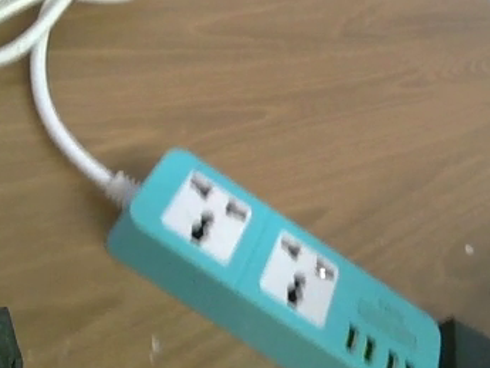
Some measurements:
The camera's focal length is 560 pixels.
Along the tool axis, the teal power strip seen at (203, 239) sits beyond the tool tip by 5in.
